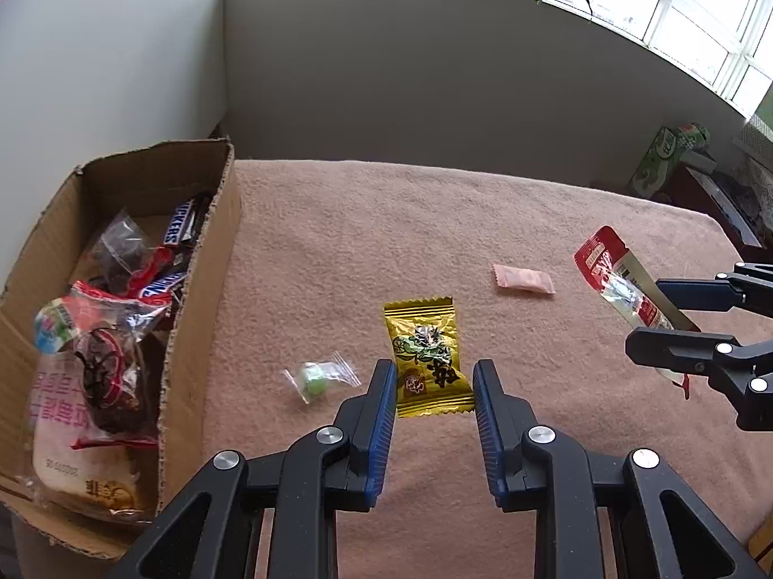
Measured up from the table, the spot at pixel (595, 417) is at 0.000 meters.
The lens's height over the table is 0.183 meters.
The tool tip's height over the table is 0.063 meters.
